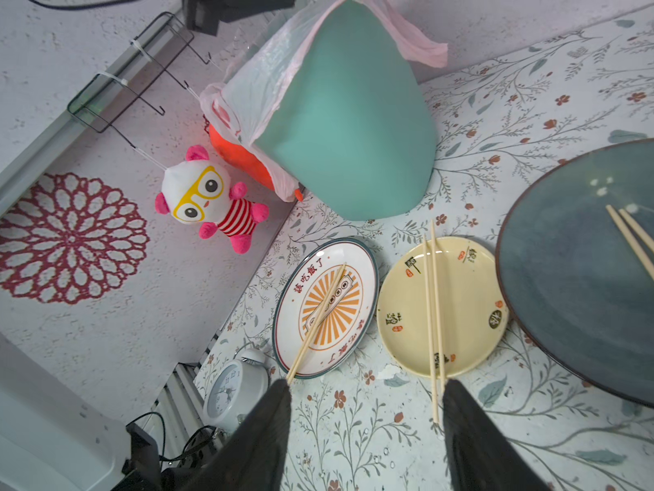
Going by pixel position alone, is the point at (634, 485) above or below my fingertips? Below.
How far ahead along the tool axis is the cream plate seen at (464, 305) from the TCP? 7.0 inches.
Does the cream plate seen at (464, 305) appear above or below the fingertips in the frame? Above.
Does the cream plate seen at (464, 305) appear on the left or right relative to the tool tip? Right.
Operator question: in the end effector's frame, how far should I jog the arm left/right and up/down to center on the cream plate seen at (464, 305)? 4.2 inches to the right, then 4.1 inches down.
